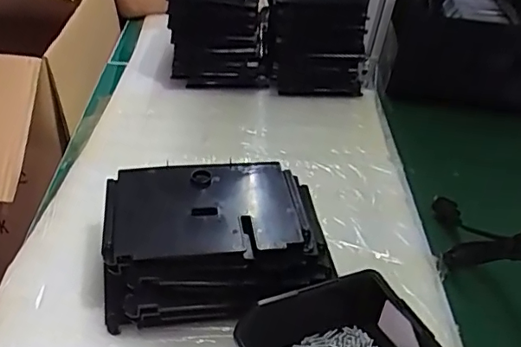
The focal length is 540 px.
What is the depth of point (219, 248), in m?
0.47
